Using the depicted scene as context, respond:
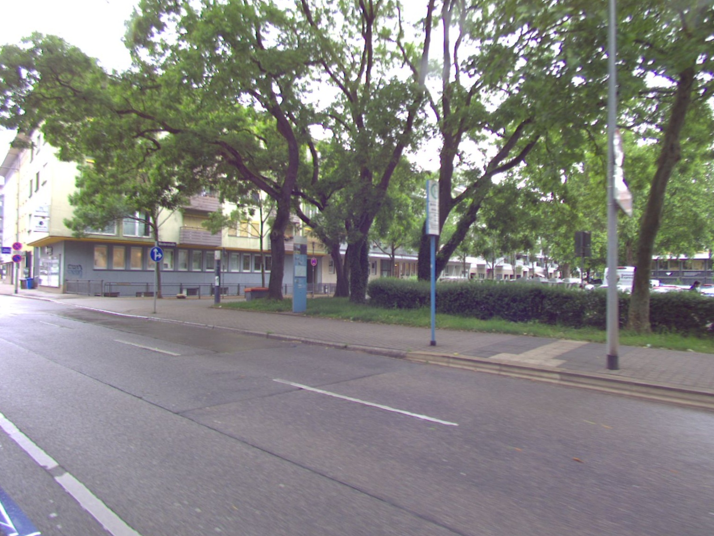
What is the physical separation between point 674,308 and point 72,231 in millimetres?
34546

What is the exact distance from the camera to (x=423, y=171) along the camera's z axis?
23.6 metres

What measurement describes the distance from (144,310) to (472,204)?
52.3 ft

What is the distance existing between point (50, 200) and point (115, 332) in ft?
78.7

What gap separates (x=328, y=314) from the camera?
16.1 m

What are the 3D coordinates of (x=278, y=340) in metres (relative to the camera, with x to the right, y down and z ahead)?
(-1.95, 1.77, 11.78)

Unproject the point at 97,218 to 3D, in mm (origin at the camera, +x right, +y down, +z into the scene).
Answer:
(-14127, -2626, 25681)

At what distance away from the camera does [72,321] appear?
52.2 ft

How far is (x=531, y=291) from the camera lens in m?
14.1

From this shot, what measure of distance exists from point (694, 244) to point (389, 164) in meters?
53.7

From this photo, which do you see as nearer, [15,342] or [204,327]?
[15,342]

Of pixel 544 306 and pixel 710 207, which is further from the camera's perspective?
pixel 710 207

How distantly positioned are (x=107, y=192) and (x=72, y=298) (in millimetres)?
8207

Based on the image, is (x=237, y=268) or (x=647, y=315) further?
(x=237, y=268)

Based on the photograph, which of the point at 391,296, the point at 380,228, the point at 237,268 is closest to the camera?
the point at 391,296

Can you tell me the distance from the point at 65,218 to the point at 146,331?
2377cm

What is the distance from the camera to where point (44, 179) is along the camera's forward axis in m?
34.4

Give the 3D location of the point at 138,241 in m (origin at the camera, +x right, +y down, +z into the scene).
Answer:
(-16.48, -1.94, 35.62)

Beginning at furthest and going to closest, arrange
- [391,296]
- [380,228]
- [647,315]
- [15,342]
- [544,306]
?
[380,228]
[391,296]
[544,306]
[647,315]
[15,342]

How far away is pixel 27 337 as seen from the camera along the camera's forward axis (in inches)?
442

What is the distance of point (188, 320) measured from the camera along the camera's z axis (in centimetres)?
1604

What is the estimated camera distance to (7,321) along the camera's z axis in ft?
50.1

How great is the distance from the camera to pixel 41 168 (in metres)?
35.4
